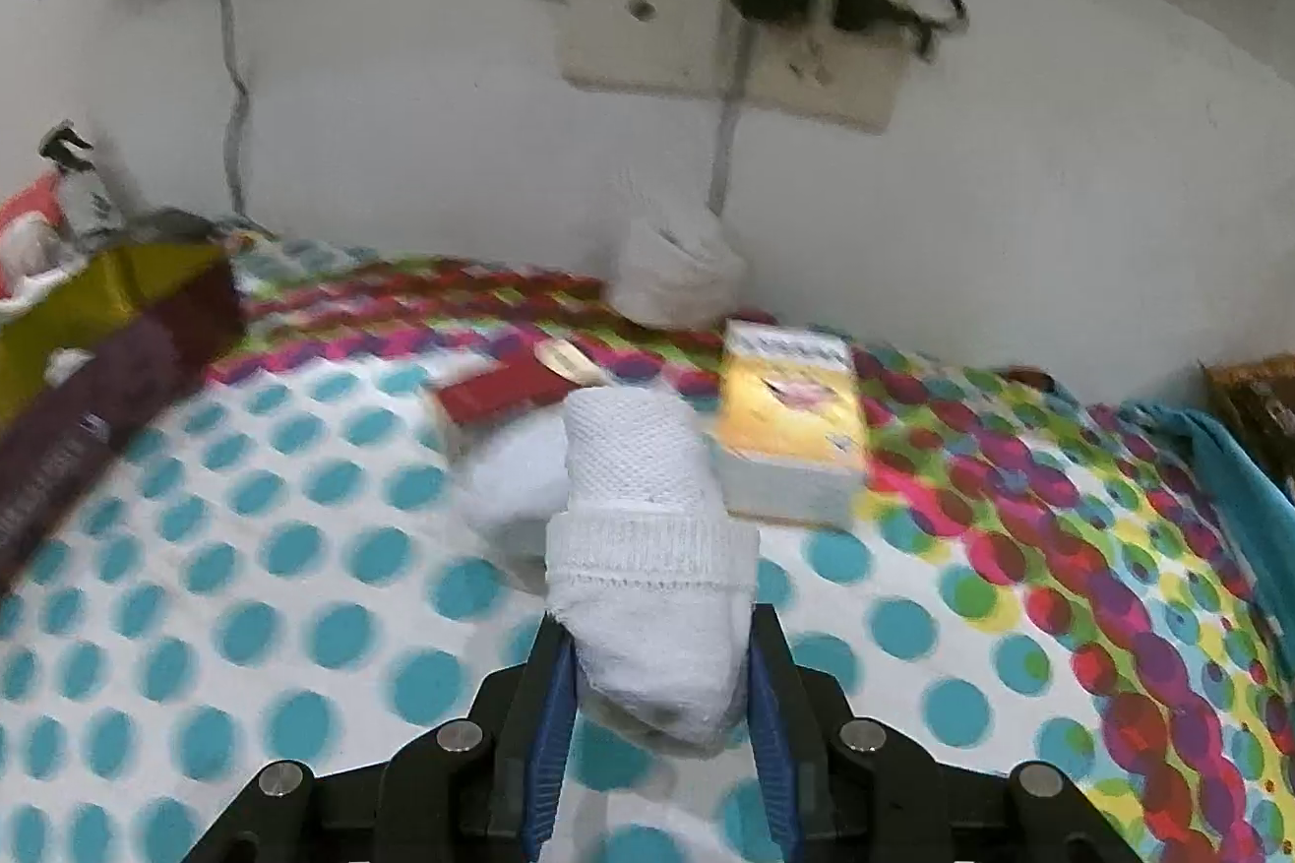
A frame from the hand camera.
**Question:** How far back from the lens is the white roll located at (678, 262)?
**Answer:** 27.4 cm

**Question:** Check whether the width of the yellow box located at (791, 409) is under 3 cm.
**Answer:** no

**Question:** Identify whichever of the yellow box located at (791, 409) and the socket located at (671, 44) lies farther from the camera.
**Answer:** the socket

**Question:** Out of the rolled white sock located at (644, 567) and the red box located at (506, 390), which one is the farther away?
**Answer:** the red box

